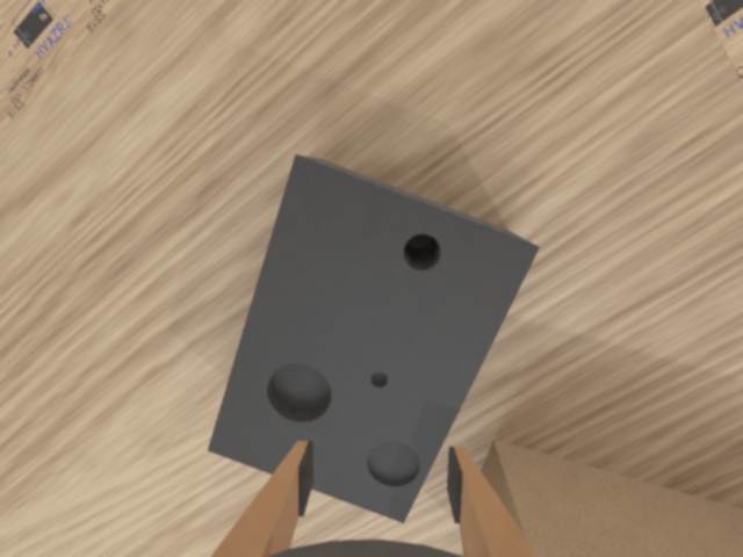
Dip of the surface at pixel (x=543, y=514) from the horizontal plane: 90 deg
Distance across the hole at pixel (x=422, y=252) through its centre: 2 cm
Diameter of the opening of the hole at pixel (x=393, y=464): 3 cm
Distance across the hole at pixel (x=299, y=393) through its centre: 4 cm
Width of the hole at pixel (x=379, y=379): 1 cm
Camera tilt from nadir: 15 deg
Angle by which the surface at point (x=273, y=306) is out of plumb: 90 deg
